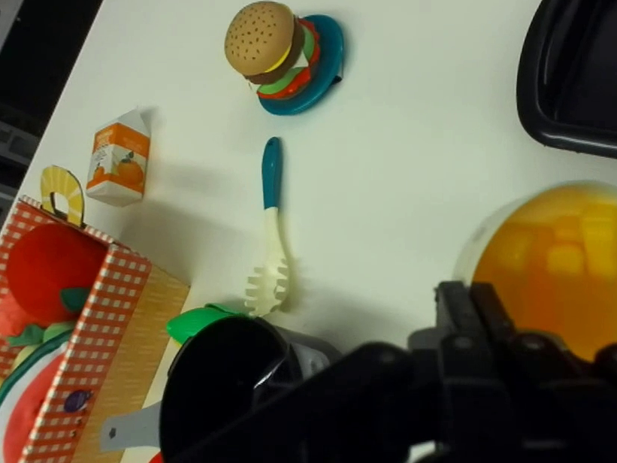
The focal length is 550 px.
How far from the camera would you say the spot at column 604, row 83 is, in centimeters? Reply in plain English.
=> In this image, the depth of the spot at column 604, row 83 is roughly 33.7 cm.
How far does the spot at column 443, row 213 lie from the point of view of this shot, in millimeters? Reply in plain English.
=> From the lens, the spot at column 443, row 213 is about 374 mm away.
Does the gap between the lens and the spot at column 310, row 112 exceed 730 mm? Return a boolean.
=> false
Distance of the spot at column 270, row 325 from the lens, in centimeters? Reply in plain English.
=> The range from the camera to the spot at column 270, row 325 is 32.9 cm.
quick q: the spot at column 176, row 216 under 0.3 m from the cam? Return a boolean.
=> false
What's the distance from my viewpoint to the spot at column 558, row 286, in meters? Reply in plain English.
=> From the viewpoint of this photo, the spot at column 558, row 286 is 0.177 m away.
